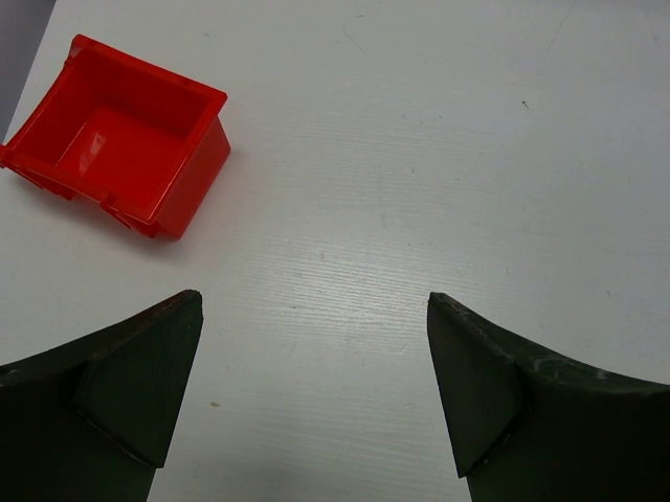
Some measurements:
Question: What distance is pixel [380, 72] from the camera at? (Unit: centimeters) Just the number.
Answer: 42.1

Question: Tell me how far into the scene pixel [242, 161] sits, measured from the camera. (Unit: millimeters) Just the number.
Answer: 392

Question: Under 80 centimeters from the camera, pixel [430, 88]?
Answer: yes

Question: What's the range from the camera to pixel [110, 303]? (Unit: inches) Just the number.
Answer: 14.0

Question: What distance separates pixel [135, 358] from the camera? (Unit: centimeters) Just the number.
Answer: 10.1

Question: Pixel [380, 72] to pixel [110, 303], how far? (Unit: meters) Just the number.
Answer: 0.341

